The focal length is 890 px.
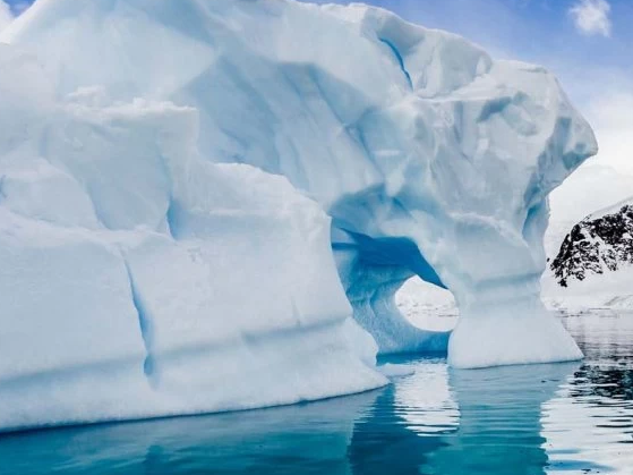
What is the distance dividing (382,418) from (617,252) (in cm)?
5508

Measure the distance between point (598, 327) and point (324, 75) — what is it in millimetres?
25991

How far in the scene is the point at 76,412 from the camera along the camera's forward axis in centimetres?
1129

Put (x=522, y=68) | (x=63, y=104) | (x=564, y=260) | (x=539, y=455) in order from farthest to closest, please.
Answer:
(x=564, y=260) > (x=522, y=68) > (x=63, y=104) > (x=539, y=455)

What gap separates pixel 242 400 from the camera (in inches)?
507

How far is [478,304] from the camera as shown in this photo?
20.1 metres

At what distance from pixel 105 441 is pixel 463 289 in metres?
11.2

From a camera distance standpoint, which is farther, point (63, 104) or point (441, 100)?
point (441, 100)

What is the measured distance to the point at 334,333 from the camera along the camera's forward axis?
1480 cm

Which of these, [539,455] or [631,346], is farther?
[631,346]

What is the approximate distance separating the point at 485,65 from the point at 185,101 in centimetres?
769

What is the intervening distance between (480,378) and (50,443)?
30.3 feet

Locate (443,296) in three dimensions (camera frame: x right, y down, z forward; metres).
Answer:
(8.52, 3.94, 59.19)

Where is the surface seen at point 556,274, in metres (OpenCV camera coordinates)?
(16.86, 2.63, 61.10)

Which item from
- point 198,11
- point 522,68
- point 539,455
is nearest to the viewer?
point 539,455

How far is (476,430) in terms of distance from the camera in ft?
34.3

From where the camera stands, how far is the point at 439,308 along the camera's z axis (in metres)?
57.7

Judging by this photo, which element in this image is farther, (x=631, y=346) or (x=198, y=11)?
(x=631, y=346)

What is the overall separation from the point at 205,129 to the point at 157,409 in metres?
7.77

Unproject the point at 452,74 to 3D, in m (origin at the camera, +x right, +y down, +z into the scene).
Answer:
(3.19, -3.82, 20.66)

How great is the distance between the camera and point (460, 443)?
9552mm

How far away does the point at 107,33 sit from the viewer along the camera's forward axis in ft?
57.0

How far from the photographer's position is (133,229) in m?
12.7
